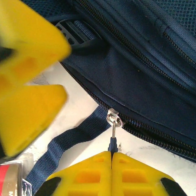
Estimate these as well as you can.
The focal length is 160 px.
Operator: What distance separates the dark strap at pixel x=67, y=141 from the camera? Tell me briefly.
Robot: The depth is 6.3 in.
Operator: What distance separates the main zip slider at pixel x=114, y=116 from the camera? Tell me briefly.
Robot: The depth is 4.9 in.
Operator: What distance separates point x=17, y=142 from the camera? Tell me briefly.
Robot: The depth is 4.6 in.
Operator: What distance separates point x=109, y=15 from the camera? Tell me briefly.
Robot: The depth is 5.5 in.
